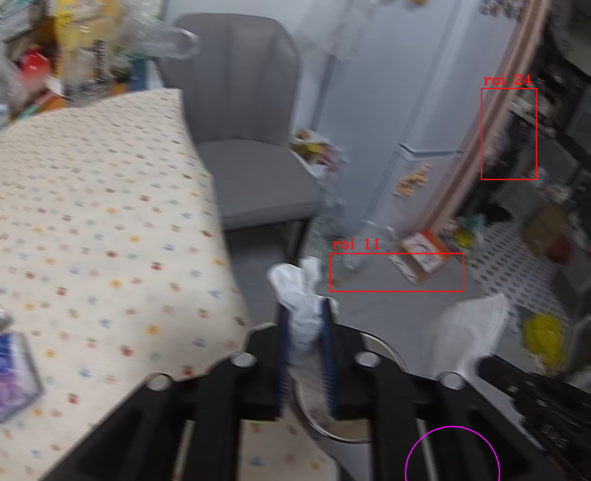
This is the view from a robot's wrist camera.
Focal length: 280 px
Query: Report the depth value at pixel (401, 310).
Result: It's roughly 44.3 inches from the lens.
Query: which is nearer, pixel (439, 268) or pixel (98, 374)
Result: Pixel (98, 374) is closer to the camera.
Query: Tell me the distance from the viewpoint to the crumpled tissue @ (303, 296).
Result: I'd estimate 4.8 inches.
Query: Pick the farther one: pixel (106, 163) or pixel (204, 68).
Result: Pixel (204, 68) is more distant.
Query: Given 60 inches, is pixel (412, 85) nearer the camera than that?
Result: yes
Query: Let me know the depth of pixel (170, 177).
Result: Pixel (170, 177) sits about 10.9 inches away.
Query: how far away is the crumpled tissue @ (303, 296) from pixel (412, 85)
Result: About 36.1 inches, straight-line.
